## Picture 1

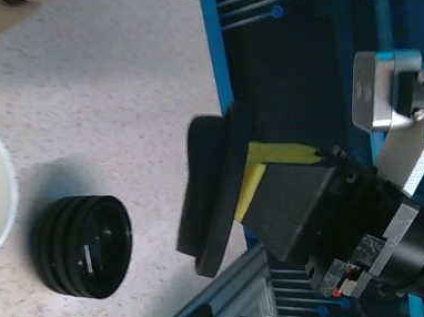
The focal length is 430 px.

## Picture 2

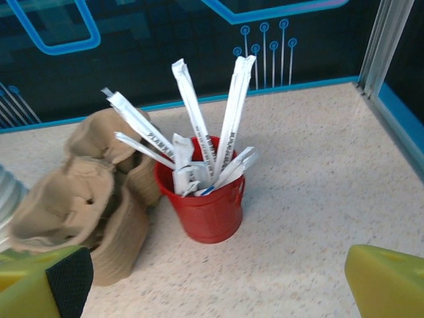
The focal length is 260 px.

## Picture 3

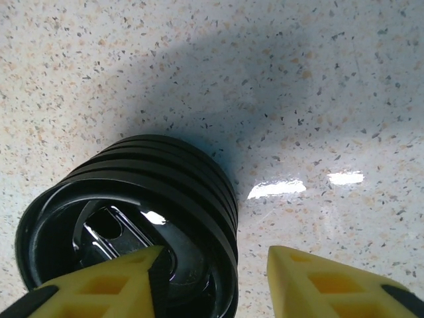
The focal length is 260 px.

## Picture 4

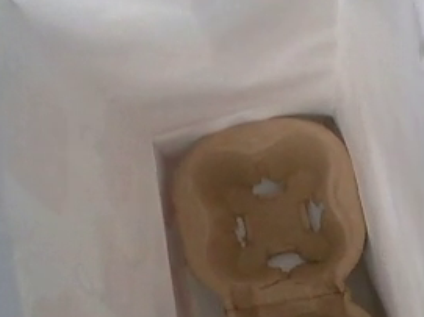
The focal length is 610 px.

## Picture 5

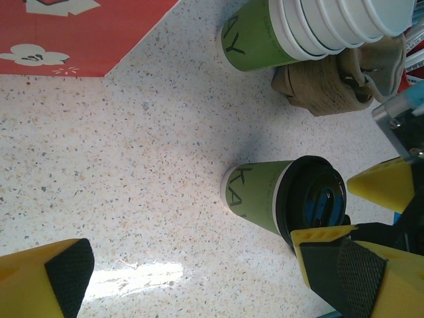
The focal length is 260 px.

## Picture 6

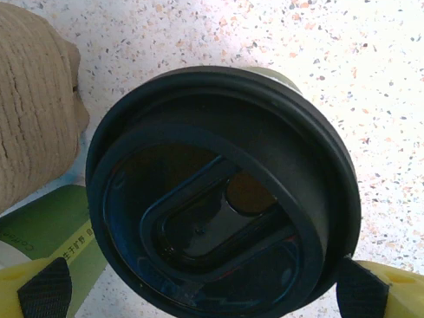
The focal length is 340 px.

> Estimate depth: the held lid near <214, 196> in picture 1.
18.8 cm
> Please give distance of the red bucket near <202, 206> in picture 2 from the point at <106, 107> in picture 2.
45.0 cm
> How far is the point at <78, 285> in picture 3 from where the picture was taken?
6.4 cm
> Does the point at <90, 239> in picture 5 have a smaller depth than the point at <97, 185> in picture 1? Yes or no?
yes
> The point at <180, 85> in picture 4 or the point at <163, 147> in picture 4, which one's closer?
the point at <180, 85> in picture 4
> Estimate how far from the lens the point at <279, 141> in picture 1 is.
72.4 cm
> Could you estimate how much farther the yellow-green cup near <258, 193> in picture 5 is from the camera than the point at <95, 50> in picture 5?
8.9 cm
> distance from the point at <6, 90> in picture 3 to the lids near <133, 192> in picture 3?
14.5 cm
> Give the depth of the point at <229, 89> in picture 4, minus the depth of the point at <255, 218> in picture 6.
21.9 cm
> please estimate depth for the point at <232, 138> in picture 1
19.0 cm
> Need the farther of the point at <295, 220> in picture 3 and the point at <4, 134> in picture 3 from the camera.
the point at <4, 134> in picture 3
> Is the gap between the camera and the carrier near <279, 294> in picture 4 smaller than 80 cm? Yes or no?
yes
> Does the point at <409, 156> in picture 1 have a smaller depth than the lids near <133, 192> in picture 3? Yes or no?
no
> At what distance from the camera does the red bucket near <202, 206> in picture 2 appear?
28.3 cm
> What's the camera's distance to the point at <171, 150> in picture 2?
30.4 cm
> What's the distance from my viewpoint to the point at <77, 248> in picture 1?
33.1 cm
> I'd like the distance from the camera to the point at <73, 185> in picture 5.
22.5 cm
